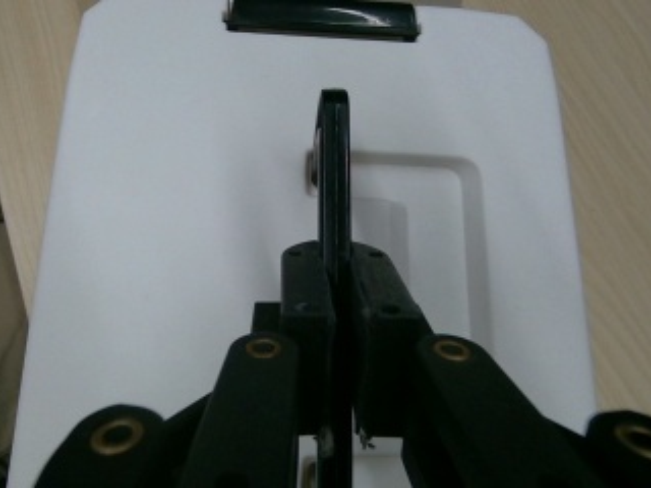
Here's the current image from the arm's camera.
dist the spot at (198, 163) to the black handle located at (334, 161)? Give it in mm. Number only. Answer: 66
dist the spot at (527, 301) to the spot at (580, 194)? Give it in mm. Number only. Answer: 238
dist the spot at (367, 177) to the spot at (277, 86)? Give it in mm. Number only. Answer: 45
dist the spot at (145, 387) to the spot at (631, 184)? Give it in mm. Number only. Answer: 376
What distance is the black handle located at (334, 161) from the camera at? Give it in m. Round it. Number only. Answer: 0.09
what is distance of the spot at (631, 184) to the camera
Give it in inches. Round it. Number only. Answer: 14
